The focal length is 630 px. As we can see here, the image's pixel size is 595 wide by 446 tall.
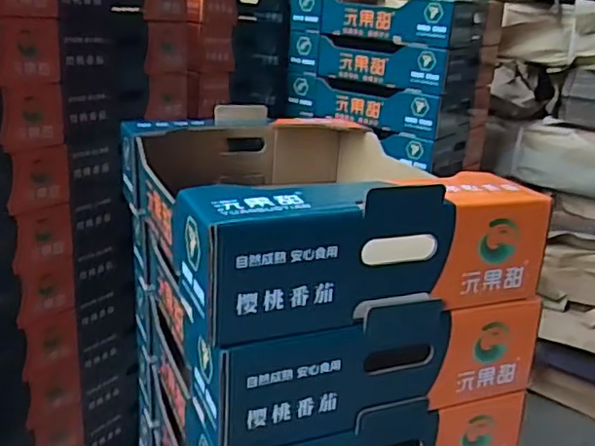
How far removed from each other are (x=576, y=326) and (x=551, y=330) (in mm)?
59

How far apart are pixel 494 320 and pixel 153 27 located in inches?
32.28

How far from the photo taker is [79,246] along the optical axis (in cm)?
108.4

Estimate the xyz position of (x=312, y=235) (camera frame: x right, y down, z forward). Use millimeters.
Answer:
(10, 8, 430)

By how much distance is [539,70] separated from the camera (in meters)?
1.46

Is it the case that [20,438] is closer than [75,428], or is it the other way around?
[20,438]

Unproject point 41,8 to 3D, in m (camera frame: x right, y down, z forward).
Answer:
(-0.347, -0.291, 0.864)

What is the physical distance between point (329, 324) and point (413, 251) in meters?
0.08

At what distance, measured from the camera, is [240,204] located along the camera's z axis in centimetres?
43.3

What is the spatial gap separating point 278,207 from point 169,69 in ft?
2.58

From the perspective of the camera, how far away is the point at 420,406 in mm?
522

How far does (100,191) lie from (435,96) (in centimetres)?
63.6

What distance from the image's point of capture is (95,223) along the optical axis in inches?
43.08

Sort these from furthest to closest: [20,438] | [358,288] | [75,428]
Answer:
[75,428], [20,438], [358,288]

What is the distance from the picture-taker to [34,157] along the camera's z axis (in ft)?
3.04

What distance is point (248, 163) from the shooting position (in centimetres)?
78.9

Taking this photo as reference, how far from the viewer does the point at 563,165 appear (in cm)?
139.2

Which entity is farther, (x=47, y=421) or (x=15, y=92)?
(x=47, y=421)

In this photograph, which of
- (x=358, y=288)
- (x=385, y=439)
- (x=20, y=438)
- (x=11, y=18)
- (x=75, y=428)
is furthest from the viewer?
(x=75, y=428)

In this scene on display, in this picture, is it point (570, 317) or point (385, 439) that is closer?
point (385, 439)

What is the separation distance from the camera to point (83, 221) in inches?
42.36

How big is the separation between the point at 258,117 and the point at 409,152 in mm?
551

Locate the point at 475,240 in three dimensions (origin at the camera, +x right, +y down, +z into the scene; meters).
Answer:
(0.140, 0.013, 0.485)
